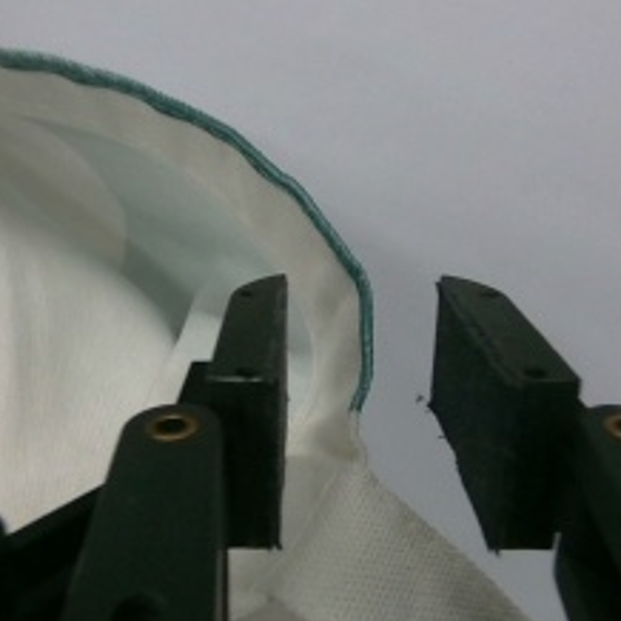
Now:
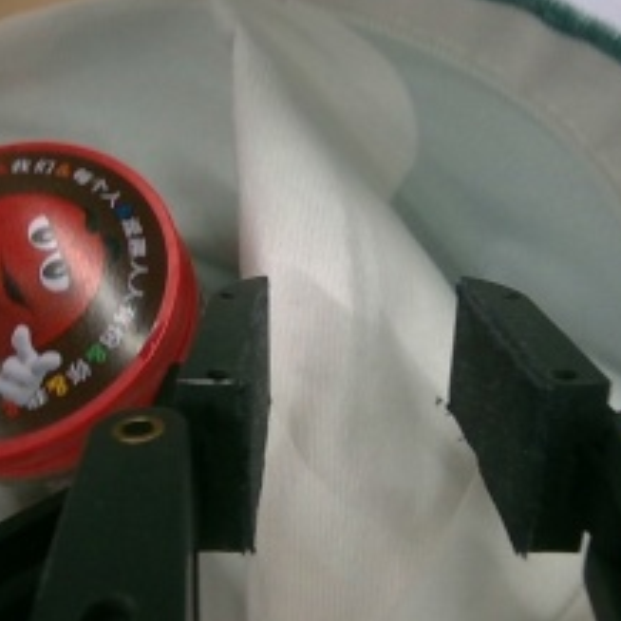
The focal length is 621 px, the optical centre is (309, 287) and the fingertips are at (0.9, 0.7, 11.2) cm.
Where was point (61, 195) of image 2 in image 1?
out of view
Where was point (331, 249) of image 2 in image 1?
[46, 306]
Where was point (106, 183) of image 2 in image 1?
out of view
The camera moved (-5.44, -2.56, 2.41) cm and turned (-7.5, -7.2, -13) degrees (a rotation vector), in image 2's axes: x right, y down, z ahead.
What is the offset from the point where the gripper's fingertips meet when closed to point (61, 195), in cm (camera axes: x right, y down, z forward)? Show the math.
Same point in image 1: out of view, so can't triangulate
Estimated depth: about 11.8 cm
Right of the camera = (x - centre x) * depth / focal length = (61 - 309) * 11.8 / 621 = -4.7 cm
Down from the camera = (y - centre y) * depth / focal length = (195 - 287) * 11.8 / 621 = -1.7 cm
Offset = (right, down, depth) - fingertips = (-4.7, -1.7, 11.8) - (0.9, 0.7, 11.2) = (-5.6, -2.4, 0.6) cm
If I closed now, would that point be between the fingertips? no
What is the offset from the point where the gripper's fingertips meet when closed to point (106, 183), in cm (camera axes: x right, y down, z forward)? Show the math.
Same point in image 1: out of view, so can't triangulate
Estimated depth: about 12.0 cm
Right of the camera = (x - centre x) * depth / focal length = (106 - 309) * 12.0 / 621 = -3.9 cm
Down from the camera = (y - centre y) * depth / focal length = (183 - 287) * 12.0 / 621 = -2.0 cm
Offset = (right, down, depth) - fingertips = (-3.9, -2.0, 12.0) - (0.9, 0.7, 11.2) = (-4.8, -2.7, 0.8) cm
If I closed now, would that point be between the fingertips? no
